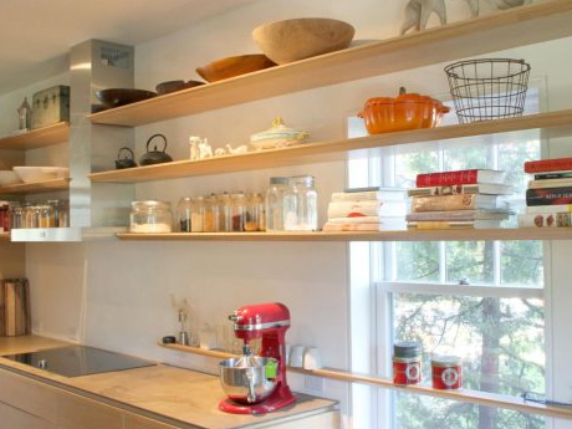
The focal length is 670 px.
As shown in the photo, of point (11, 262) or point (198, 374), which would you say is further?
point (11, 262)

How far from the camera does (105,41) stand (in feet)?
12.1

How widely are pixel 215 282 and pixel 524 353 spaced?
1.52 meters

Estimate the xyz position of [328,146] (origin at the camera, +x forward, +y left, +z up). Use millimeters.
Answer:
(2329, -150, 239)

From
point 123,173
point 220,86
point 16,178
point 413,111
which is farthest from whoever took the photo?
point 16,178

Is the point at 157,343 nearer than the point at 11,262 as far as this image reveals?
Yes

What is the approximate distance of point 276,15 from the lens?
2.98 meters

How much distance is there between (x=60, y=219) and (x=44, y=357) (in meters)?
0.83

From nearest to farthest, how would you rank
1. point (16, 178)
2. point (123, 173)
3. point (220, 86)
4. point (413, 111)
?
1. point (413, 111)
2. point (220, 86)
3. point (123, 173)
4. point (16, 178)

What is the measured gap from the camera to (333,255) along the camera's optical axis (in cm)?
270

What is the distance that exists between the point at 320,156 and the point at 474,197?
27.5 inches

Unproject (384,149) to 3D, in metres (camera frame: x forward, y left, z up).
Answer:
(2.34, -0.35, 0.23)

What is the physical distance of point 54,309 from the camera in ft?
15.4

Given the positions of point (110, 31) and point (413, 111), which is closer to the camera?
point (413, 111)

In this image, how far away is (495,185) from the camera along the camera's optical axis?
206 centimetres

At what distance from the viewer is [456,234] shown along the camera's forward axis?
6.60 feet

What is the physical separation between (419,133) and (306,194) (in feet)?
2.39

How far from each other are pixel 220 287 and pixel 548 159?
5.88 feet

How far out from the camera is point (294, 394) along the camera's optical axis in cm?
278

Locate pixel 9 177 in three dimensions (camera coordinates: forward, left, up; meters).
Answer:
(4.76, 1.92, 0.26)

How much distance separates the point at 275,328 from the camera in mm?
2625

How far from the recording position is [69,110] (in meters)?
4.13

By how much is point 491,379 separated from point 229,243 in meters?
1.38
